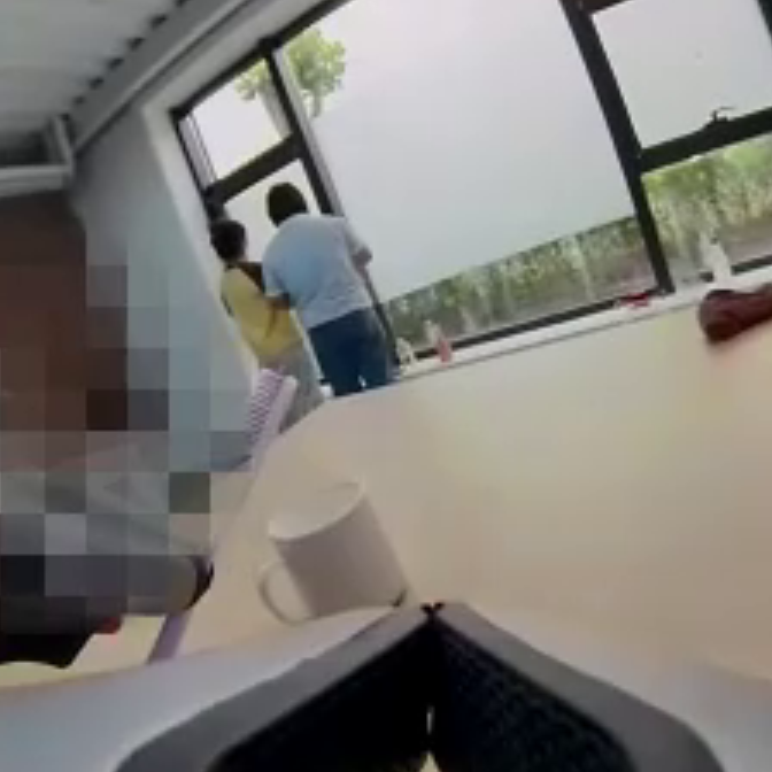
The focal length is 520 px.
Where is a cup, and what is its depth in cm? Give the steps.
Location: (336, 563)
Opposite edges: (271, 561), (387, 541)
Size in pixels = sqrt((387 - 271)**2 + (561 - 541)**2) = 118 px
True size ~ 8.7 cm
Depth = focal length * true size / size in pixels = 520 * 8.7 / 118 = 38.3 cm
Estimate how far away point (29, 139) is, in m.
3.027
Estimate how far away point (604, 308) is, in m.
2.657
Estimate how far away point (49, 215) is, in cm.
328.1
